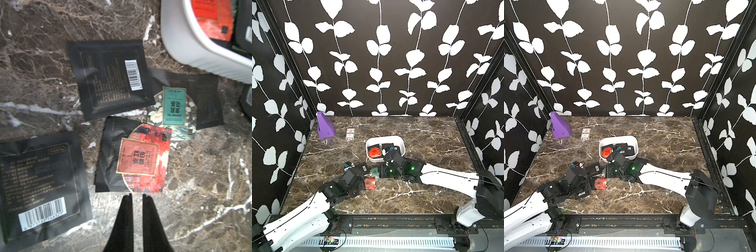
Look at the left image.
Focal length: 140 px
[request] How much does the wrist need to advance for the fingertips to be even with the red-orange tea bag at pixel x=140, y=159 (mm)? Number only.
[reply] 71
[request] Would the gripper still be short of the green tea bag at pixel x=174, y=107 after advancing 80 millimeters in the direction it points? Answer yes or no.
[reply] Yes.
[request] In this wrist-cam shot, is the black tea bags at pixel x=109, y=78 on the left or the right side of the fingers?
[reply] left
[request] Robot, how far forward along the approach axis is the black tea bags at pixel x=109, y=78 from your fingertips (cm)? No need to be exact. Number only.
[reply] 10
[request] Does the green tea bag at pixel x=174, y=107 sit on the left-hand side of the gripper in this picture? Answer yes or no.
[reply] No.
